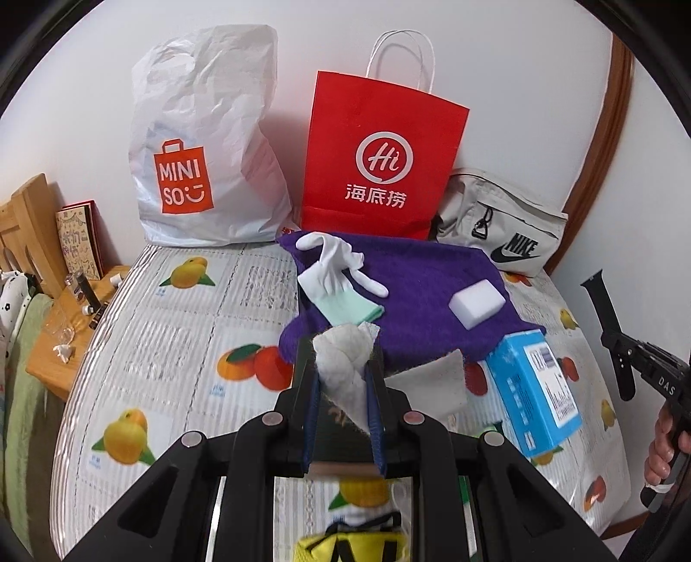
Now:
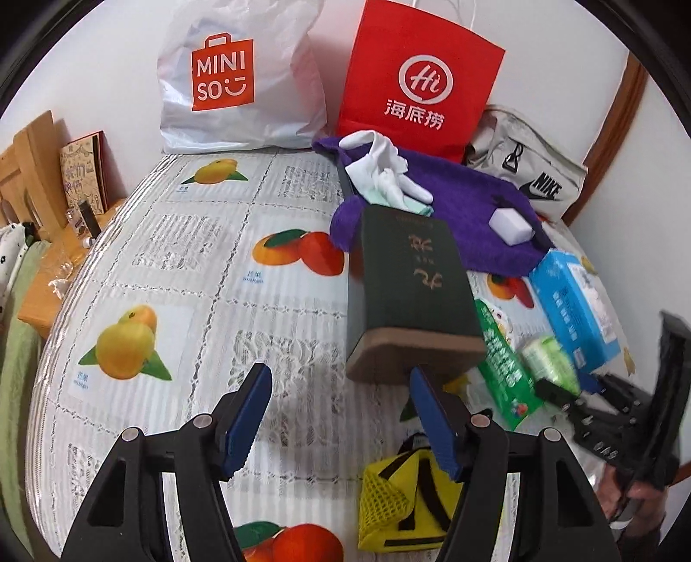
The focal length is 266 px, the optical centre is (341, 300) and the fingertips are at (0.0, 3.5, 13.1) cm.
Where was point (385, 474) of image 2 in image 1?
[309, 548]
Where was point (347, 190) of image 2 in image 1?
[299, 301]
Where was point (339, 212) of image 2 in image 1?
[285, 334]
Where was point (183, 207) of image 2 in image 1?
[161, 315]
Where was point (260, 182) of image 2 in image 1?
[226, 287]
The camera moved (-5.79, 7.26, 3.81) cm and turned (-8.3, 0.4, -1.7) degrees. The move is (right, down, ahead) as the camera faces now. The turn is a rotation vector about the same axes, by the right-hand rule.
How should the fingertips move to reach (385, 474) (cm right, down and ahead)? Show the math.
Match in image 1: (309, 548)
Lens distortion: too large to triangulate
Depth ≈ 13.1 cm
Right of the camera ≈ 2.6 cm
Down from the camera ≈ 10.3 cm
From the fingertips = (right, down, depth) - fingertips = (2.6, 10.3, 13.1) - (0.0, 3.5, 13.1) = (2.6, 6.8, 0.0) cm
Between the fingers? no
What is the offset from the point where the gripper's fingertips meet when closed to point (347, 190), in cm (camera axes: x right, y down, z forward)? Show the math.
Match in image 1: (299, 301)
Lens distortion: too large to triangulate
Depth ≈ 26.7 cm
Right of the camera ≈ 0.7 cm
Down from the camera ≈ -11.7 cm
From the fingertips = (right, down, depth) - fingertips = (0.7, -11.7, 26.7) - (0.0, 3.5, 13.1) = (0.7, -15.2, 13.6) cm
Between the fingers? no
